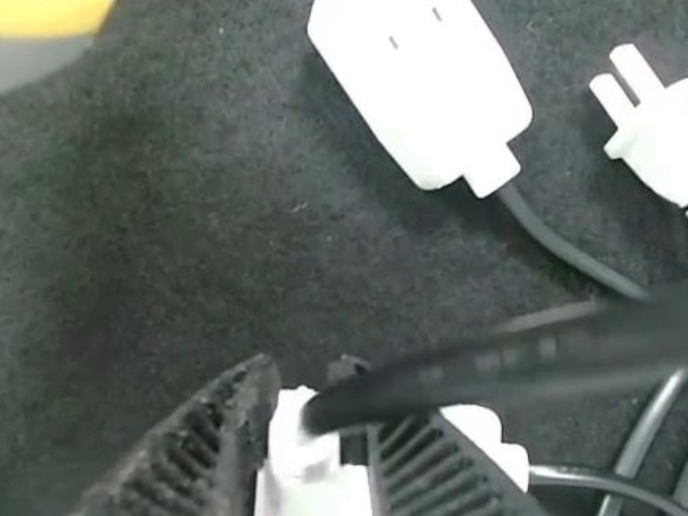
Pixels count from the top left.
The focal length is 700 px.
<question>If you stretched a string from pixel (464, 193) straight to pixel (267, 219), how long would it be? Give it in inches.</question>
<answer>About 1.8 in</answer>
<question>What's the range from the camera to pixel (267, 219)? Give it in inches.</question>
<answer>About 6.3 in</answer>
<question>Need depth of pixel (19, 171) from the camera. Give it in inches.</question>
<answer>About 6.2 in</answer>
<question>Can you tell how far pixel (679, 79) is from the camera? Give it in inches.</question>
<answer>About 6.9 in</answer>
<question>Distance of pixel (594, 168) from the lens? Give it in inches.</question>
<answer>About 6.7 in</answer>
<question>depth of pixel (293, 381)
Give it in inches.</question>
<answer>About 6.1 in</answer>
